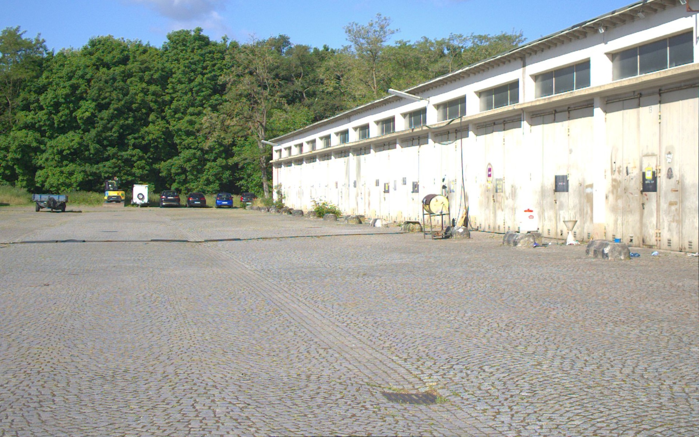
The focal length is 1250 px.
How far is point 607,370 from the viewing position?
1070cm

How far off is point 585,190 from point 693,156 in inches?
263

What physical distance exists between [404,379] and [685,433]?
10.3 ft

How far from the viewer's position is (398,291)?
18.6m

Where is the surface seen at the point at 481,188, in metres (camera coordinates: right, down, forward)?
(4.69, -0.91, 43.50)

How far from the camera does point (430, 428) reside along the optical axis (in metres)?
8.47

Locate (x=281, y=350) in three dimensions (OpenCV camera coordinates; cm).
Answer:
(-64, 132, 1219)

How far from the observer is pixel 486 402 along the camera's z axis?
31.1 feet

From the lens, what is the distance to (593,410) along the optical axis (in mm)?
8969

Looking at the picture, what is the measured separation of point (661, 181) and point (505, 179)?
12.5 meters

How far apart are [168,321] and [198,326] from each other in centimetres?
51

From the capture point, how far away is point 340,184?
75143mm

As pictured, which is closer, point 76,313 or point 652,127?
point 76,313

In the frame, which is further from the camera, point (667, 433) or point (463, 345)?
point (463, 345)

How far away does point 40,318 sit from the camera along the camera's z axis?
14721 mm

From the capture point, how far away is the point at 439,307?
16.3 meters

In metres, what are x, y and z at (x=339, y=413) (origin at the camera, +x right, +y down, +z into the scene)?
(-0.06, 1.37, 8.64)

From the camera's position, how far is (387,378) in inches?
428

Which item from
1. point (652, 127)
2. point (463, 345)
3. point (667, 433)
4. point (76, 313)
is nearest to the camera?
point (667, 433)

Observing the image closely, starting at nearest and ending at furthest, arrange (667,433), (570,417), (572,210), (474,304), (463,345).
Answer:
(667,433) → (570,417) → (463,345) → (474,304) → (572,210)

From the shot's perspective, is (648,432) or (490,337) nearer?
(648,432)

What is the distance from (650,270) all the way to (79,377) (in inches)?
554

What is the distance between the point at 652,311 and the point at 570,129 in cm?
2011
